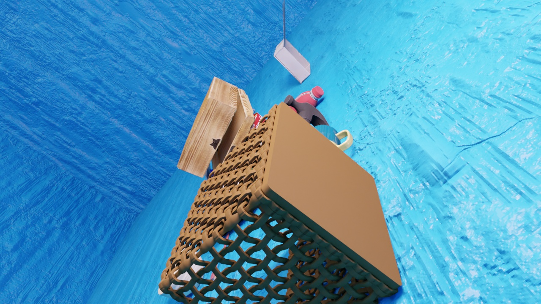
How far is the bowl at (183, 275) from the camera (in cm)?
107.5
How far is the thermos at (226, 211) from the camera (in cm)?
109.8
